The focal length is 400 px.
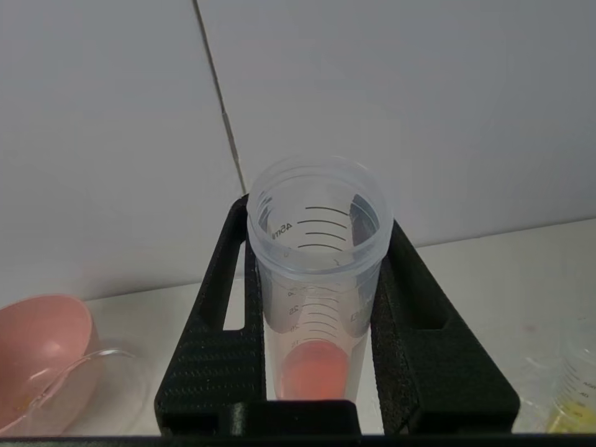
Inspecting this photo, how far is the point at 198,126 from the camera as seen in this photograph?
1.205 ft

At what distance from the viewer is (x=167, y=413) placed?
2.49 inches

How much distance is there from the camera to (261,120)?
37.0 cm

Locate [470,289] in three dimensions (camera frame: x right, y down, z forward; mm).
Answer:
(175, 67, 416)

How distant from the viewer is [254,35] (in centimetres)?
32.6

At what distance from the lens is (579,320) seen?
1.224 ft

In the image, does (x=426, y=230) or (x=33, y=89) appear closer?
(x=33, y=89)

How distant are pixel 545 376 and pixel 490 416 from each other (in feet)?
1.097

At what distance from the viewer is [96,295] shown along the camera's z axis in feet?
1.564

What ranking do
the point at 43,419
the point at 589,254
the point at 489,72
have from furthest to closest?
1. the point at 589,254
2. the point at 489,72
3. the point at 43,419

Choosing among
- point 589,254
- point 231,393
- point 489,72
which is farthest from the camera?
point 589,254

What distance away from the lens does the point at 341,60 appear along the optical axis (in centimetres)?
34.4

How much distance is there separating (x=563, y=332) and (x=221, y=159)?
349 millimetres

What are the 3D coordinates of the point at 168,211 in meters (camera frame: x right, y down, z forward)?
(-0.137, -0.013, 0.417)

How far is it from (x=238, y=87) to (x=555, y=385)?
0.359 m

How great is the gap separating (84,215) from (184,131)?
0.148 metres

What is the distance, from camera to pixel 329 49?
1.110 ft

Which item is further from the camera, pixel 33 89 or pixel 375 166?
pixel 375 166

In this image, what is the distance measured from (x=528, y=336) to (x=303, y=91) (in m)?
0.296

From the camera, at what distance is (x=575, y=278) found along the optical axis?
1.346ft

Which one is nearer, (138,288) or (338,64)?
(338,64)

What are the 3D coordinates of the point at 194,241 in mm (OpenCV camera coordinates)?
(-116, 20, 444)

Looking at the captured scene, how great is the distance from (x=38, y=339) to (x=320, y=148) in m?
0.344
